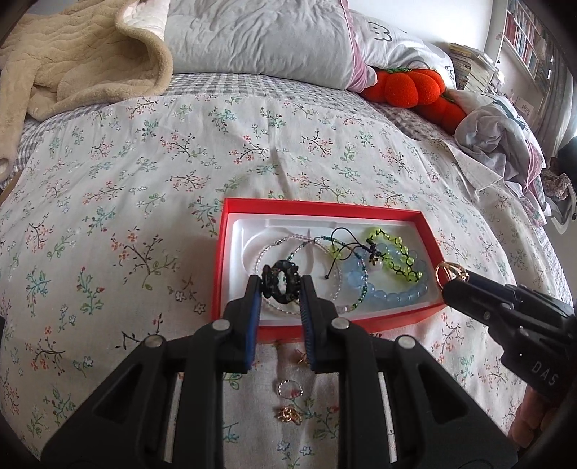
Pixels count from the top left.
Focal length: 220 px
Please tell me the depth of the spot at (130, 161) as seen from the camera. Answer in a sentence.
Relative to the camera, the spot at (130, 161) sits at a depth of 0.264 meters.

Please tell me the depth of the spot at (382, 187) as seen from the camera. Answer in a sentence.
Relative to the camera, the spot at (382, 187) sits at a depth of 0.300 meters.

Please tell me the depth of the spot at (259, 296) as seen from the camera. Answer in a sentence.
Relative to the camera, the spot at (259, 296) sits at a depth of 0.097 meters.

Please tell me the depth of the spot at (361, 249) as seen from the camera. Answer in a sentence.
Relative to the camera, the spot at (361, 249) sits at a depth of 0.155 meters.

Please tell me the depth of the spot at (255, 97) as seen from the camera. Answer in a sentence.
Relative to the camera, the spot at (255, 97) sits at a depth of 0.338 meters.

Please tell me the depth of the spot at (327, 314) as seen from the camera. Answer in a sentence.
Relative to the camera, the spot at (327, 314) sits at a depth of 0.081 meters.

